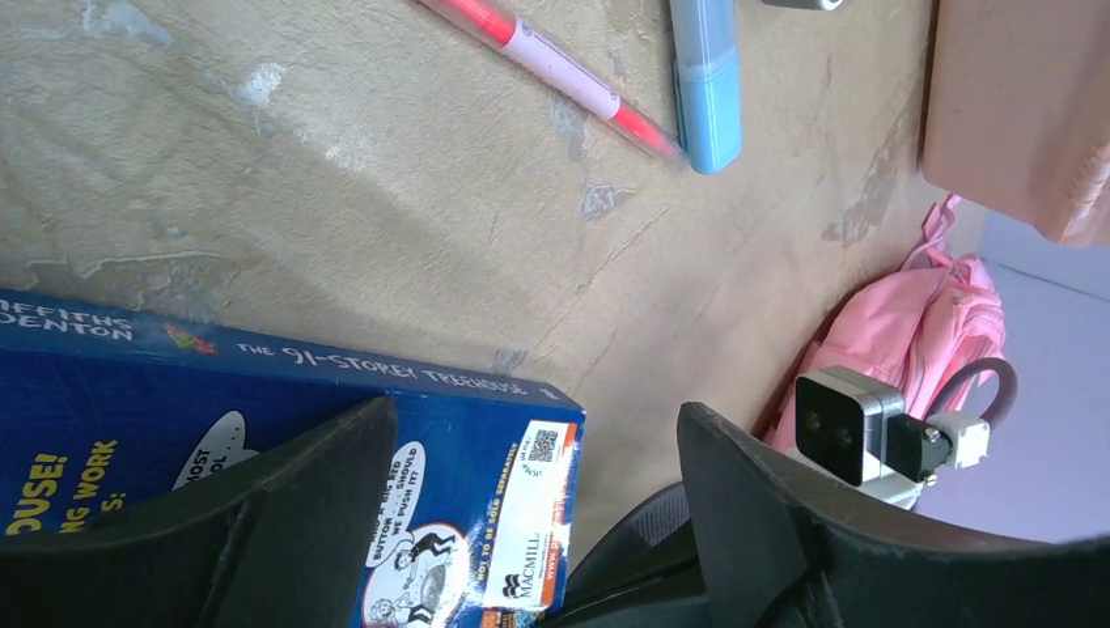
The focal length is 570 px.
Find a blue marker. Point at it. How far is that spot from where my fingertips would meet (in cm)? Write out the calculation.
Where the fingertips would meet: pixel (534, 410), depth ~ 14.8 cm
Blue marker: pixel (715, 68), depth ~ 19.3 cm
Forward = object depth - fingertip depth = 19.3 - 14.8 = 4.5 cm
Right of the fingertips ~ 6.0 cm
Down from the fingertips ~ -10.9 cm
Total distance = sqrt(forward**2 + right**2 + down**2) = sqrt(4.5**2 + 6.0**2 + (-10.9)**2) = 13.2 cm
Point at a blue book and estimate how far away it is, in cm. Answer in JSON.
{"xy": [148, 398], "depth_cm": 10.7}
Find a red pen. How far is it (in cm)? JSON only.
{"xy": [576, 85], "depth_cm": 16.4}
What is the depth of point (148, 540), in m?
0.06
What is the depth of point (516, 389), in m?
0.21
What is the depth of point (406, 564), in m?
0.17
